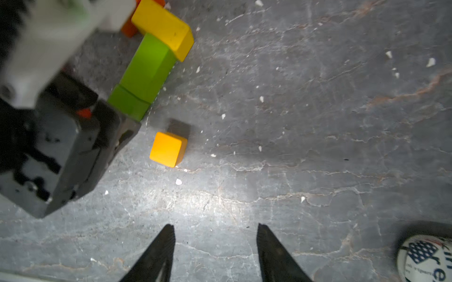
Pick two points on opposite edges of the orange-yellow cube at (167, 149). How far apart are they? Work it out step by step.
True span ≈ 3.3 cm
Opposite edges: (163, 164), (173, 134)
Apparent span = √((173 − 163)² + (164 − 134)²) = 32 px
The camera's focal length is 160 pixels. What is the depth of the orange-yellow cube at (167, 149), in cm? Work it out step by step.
Depth = focal length × true span / apparent span = 160 × 3.3 / 32 = 16.5 cm
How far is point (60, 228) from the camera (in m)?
0.216
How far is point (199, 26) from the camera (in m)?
0.192
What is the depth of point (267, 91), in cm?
19.3
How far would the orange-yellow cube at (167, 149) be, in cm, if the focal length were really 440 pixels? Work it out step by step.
Depth = focal length × true span / apparent span = 440 × 3.3 / 32 = 45.4 cm
